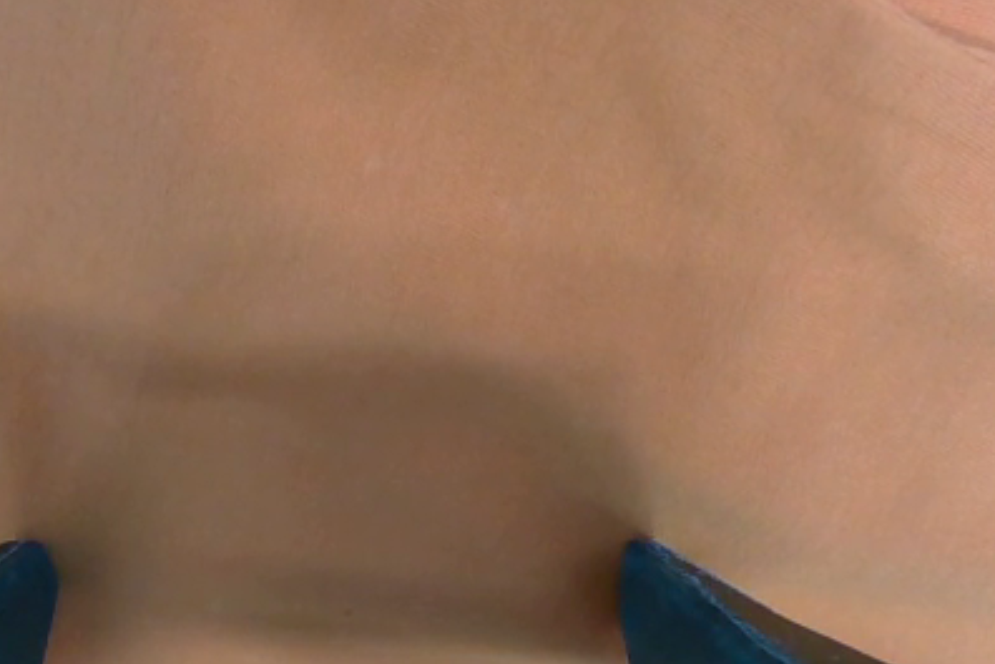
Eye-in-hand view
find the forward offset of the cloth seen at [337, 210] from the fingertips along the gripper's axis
0.025 m.
